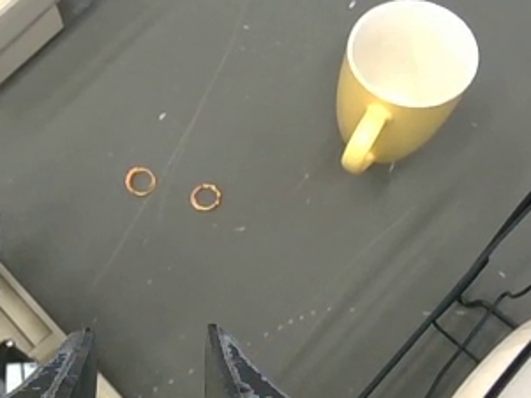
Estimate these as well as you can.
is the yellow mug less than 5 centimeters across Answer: No
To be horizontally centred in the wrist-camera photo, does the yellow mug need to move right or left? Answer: Left
